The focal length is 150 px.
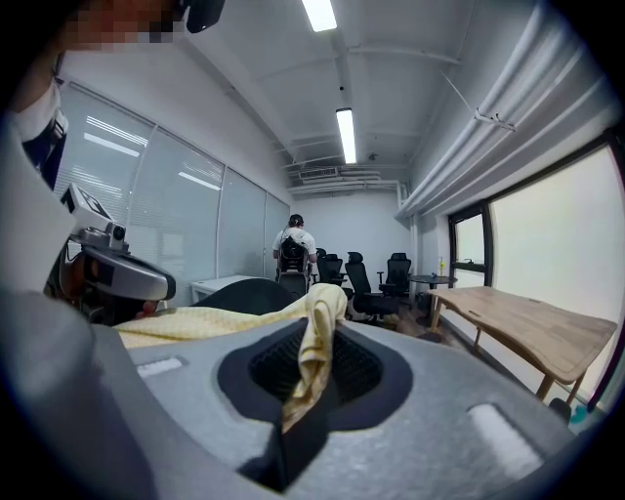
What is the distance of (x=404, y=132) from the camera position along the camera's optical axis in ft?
7.139

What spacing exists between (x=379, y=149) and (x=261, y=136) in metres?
2.651

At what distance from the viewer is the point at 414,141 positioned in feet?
7.721

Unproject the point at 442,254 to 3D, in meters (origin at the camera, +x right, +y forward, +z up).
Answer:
(2.362, 2.244, -0.139)

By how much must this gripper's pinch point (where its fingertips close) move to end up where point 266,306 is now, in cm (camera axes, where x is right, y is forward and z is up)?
(-9.6, 18.6, -7.2)

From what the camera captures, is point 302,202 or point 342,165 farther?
point 302,202

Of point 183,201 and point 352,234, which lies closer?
point 183,201

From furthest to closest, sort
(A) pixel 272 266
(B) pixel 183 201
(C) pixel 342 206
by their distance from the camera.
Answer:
(C) pixel 342 206 > (A) pixel 272 266 > (B) pixel 183 201

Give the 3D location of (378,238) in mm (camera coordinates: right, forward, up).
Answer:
(1608, 3588, 206)

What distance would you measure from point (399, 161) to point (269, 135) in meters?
3.210

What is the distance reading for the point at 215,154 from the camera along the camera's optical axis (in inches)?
67.97

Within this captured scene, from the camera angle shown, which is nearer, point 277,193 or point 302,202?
point 277,193

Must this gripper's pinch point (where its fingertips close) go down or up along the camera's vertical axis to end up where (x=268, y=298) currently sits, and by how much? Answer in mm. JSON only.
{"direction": "down", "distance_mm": 59}

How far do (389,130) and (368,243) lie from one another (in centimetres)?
257.9

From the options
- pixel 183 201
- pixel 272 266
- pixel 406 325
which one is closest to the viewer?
pixel 183 201

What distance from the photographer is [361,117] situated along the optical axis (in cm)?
206.3

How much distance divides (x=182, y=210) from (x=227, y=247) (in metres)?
0.867

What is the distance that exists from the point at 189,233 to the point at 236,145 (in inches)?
66.92

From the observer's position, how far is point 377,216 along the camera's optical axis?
11.881 feet

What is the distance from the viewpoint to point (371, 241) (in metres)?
3.634

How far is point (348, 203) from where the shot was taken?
12.640 feet

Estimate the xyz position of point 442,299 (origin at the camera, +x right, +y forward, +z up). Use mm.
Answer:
(1124, 1026, -462)

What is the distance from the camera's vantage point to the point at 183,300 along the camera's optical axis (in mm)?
1391

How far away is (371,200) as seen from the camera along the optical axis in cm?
367.7

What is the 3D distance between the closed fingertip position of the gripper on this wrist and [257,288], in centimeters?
23.4

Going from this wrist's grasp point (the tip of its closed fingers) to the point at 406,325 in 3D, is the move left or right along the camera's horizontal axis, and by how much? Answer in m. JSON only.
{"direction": "right", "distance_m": 1.500}

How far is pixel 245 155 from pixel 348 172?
2372 mm
